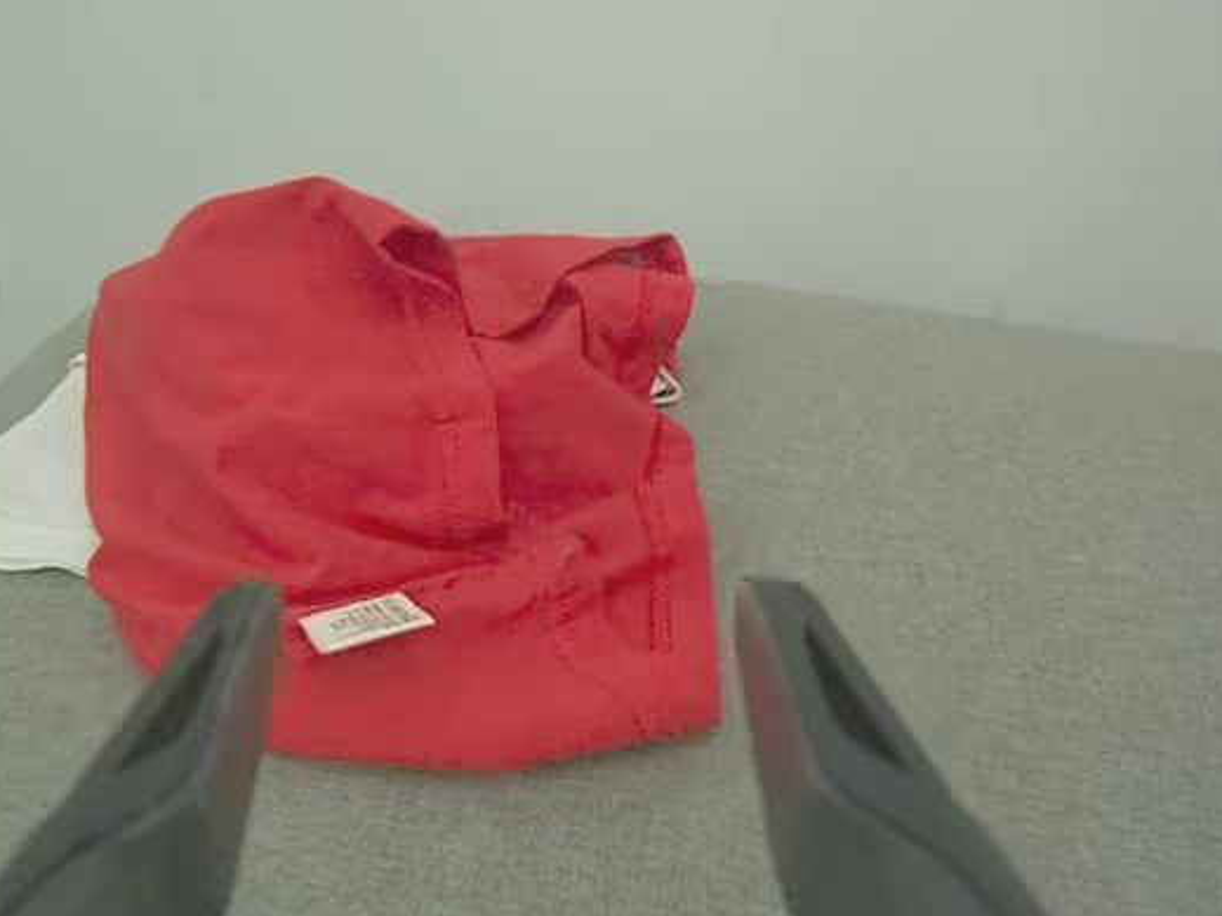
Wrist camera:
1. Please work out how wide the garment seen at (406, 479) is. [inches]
7.1 inches
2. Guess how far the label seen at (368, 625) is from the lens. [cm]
27.5 centimetres
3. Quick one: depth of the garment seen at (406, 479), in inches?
12.3 inches
